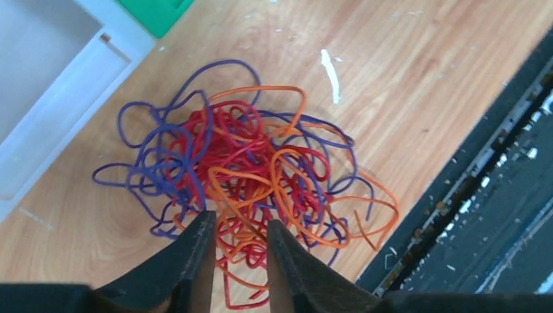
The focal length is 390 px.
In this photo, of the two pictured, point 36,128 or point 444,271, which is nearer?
point 36,128

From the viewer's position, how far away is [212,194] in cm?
19.7

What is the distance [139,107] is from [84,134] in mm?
34

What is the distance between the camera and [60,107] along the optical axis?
16.8cm

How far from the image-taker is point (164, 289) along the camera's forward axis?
0.245 ft

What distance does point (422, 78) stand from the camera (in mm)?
265

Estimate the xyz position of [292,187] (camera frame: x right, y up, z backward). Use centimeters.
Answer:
(0.8, -1.7, -21.8)

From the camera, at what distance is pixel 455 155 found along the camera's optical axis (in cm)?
29.4

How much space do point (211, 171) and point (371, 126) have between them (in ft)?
0.402

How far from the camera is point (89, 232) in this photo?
0.742 ft

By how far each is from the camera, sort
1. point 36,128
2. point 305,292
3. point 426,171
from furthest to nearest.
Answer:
1. point 426,171
2. point 36,128
3. point 305,292

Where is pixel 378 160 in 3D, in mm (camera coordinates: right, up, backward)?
(68, -3, -272)

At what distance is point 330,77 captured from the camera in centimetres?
24.7

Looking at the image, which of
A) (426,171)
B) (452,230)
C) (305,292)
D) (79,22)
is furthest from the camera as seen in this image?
(452,230)

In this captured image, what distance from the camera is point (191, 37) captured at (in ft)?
0.712

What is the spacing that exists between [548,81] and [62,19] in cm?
32.3

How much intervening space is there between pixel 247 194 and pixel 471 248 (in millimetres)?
210

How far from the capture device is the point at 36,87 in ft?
0.649

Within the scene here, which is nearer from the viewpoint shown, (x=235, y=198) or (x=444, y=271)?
(x=235, y=198)

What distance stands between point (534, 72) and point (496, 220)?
112 millimetres

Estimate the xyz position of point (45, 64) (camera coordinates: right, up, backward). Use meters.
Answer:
(-0.121, 0.048, -0.197)

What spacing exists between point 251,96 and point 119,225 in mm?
112

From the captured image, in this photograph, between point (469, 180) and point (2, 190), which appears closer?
point (2, 190)
